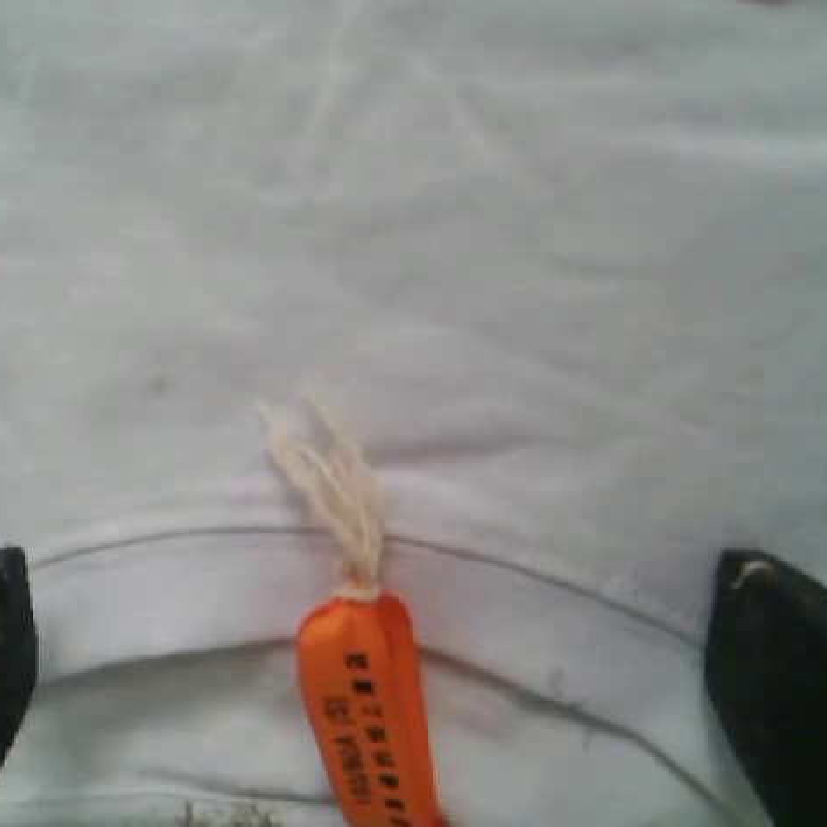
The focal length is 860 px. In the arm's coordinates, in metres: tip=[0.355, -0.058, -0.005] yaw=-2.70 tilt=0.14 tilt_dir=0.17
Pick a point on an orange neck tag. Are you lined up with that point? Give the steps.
Orange neck tag: pixel (368, 715)
Going straight down, the gripper lands at: (380, 611)
Offset right in the image ≈ 0.000 m
Offset up in the image ≈ -0.014 m
Image right, in the arm's axes = (cos(yaw), sin(yaw)) = (cos(-2.70), sin(-2.70)) = (-0.904, -0.427)
Image up, in the arm's axes = (-sin(yaw), cos(yaw)) = (0.427, -0.904)
Move = offset right * image right + offset up * image up = 0.000 * (-0.904, -0.427) + (-0.014) * (0.427, -0.904) = (-0.006, 0.013) m
Target = tip + move = (0.355, -0.058) + (-0.006, 0.013) = (0.349, -0.045) m
Length of the move = sqrt((-0.006)^2 + 0.013^2) = 0.014 m
Lined up (within 0.02 m)? 0.014 < 0.02, so yes
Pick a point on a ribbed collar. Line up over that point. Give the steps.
Ribbed collar: pixel (163, 587)
Going straight down, the gripper lands at: (380, 611)
Offset right in the image ≈ -0.035 m
Offset up in the image ≈ -0.007 m, ignoring height (the point only appears above the landing spot because of the viewpoint)
Image right, in the arm's axes = (cos(yaw), sin(yaw)) = (cos(-2.70), sin(-2.70)) = (-0.904, -0.427)
Image up, in the arm's axes = (-sin(yaw), cos(yaw)) = (0.427, -0.904)
Move = offset right * image right + offset up * image up = -0.035 * (-0.904, -0.427) + (-0.007) * (0.427, -0.904) = (0.029, 0.021) m
Target = tip + move = (0.355, -0.058) + (0.029, 0.021) = (0.384, -0.037) m
Length of the move = sqrt(0.029^2 + 0.021^2) = 0.036 m
Lined up to begin with (within 0.02 m)? 0.036 >= 0.02, so no
